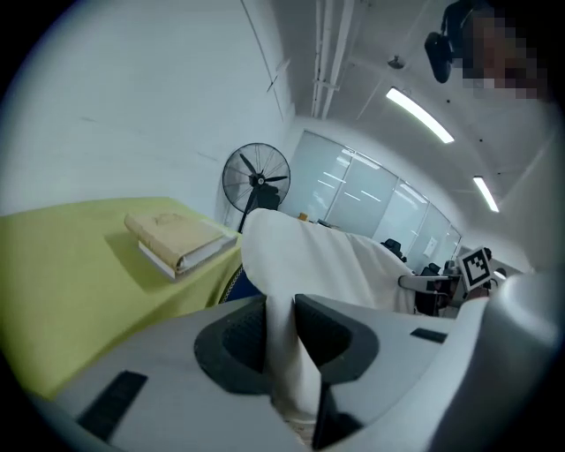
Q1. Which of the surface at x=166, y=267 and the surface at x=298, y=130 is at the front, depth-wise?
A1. the surface at x=166, y=267

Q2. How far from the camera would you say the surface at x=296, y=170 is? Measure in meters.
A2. about 2.68 metres

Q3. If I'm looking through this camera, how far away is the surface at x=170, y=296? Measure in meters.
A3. about 0.21 metres

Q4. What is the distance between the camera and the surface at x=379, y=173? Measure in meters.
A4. about 2.38 metres

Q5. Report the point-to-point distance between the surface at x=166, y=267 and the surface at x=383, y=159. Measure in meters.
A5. about 3.58 metres

